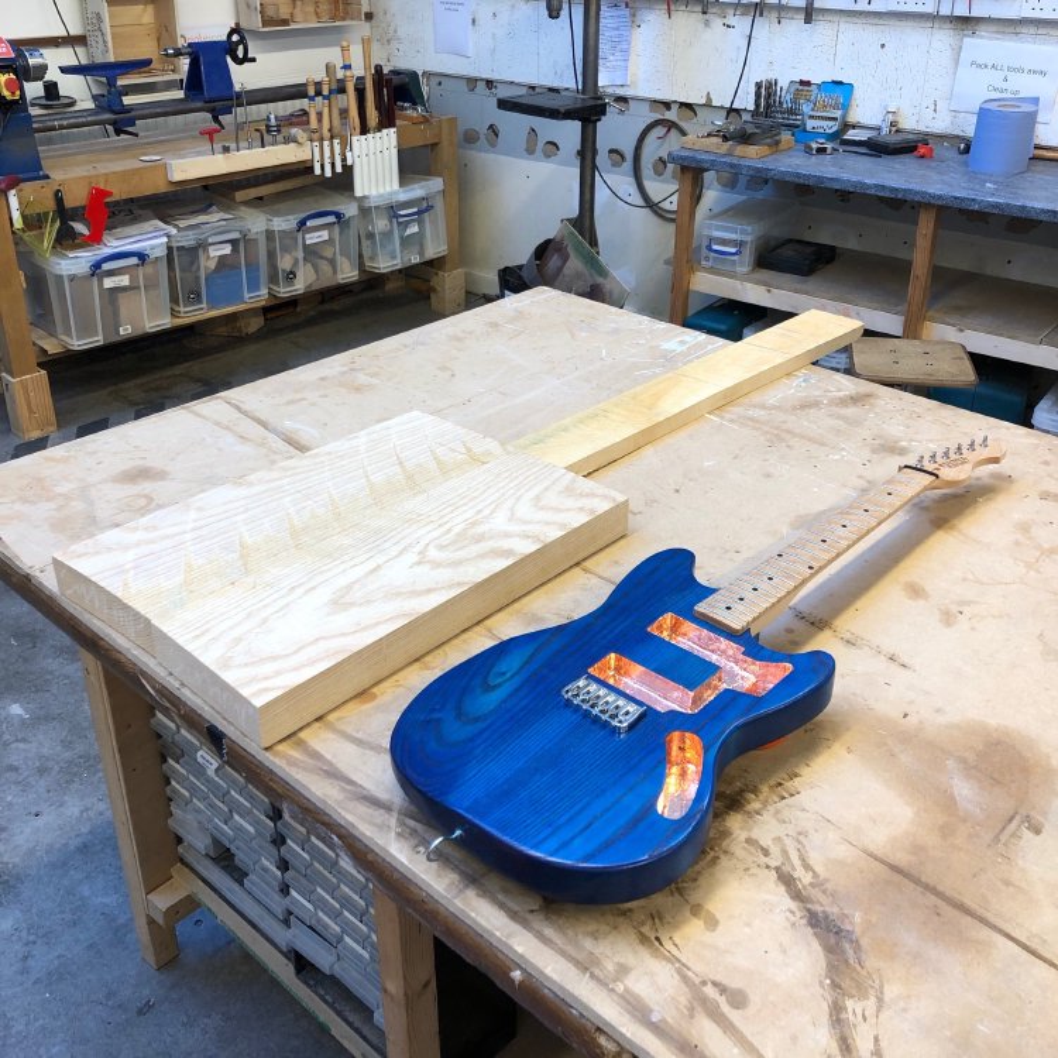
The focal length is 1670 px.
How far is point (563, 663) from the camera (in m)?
1.85
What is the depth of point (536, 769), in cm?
174.4
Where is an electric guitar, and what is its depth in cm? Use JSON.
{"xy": [631, 713], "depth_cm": 178.7}
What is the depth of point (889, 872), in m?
1.74
